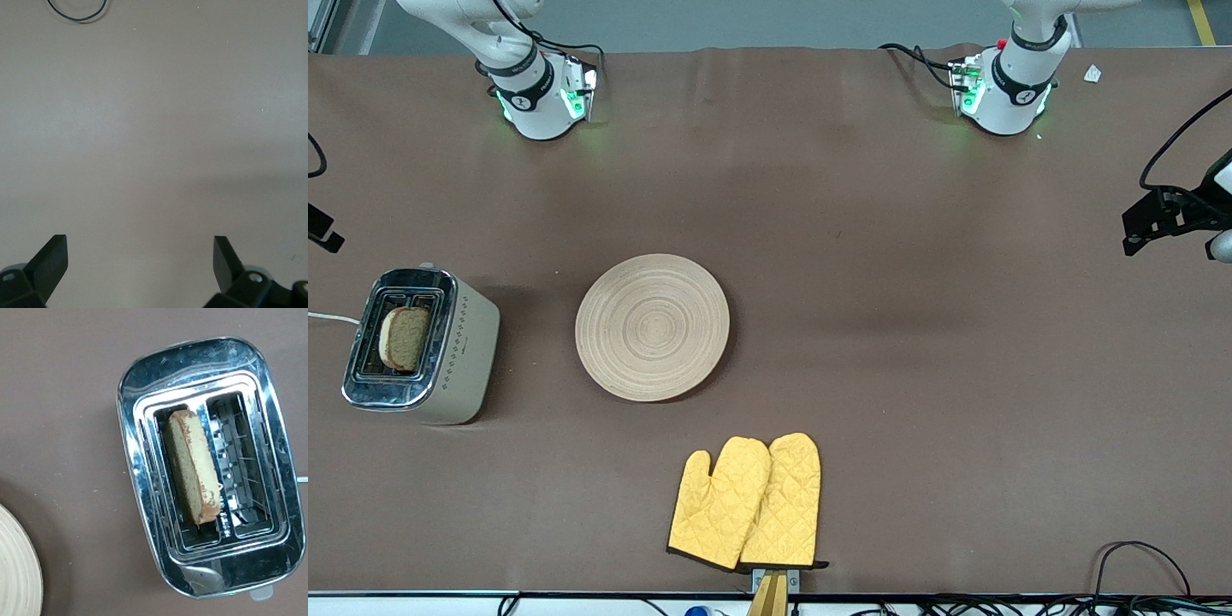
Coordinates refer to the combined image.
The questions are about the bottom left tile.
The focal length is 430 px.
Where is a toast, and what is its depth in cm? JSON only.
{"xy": [194, 481], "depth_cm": 38.8}
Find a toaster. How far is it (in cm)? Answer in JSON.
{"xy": [231, 573], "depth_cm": 41.6}
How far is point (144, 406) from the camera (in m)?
0.413
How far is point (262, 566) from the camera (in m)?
0.415
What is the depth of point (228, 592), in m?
0.418
